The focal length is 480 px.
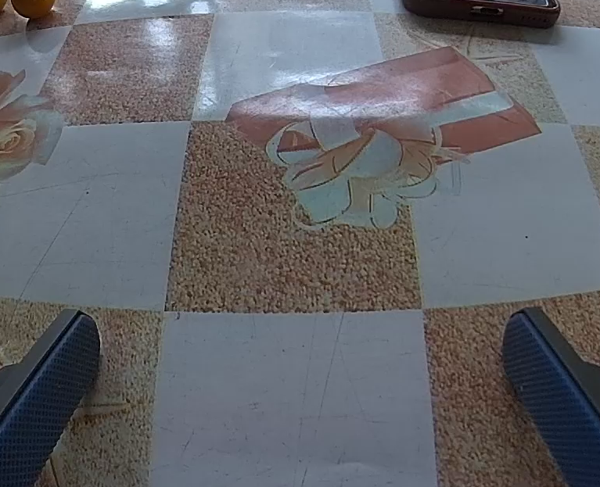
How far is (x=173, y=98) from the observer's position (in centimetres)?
15.6

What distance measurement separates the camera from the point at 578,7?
0.612 feet

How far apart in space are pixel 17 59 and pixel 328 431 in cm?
18.8

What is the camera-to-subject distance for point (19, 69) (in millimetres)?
168

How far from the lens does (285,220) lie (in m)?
0.133

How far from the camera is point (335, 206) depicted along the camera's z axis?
13.5cm

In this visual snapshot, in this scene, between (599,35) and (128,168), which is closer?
(128,168)

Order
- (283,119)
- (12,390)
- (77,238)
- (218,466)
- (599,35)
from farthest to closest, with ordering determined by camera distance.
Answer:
(599,35) → (283,119) → (77,238) → (218,466) → (12,390)

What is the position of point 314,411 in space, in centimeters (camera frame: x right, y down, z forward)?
(0.3, 4.0, 10.9)

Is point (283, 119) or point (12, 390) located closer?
point (12, 390)

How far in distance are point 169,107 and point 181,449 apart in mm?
108

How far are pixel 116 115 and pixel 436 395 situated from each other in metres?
0.132

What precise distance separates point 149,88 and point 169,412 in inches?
4.34

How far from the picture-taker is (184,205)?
136 millimetres

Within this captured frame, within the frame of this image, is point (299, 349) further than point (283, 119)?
No

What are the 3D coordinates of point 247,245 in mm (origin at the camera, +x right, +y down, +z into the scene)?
(-14, 1, 129)

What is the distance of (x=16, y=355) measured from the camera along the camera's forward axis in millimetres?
113

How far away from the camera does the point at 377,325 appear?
0.119 metres

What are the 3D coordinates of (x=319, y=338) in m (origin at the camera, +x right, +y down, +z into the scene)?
(0.005, 0.024, 0.117)

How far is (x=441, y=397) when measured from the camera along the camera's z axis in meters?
0.109

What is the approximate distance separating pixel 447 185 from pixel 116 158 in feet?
0.338

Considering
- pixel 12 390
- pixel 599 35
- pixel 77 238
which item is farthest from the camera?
pixel 599 35

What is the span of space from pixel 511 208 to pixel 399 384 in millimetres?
63
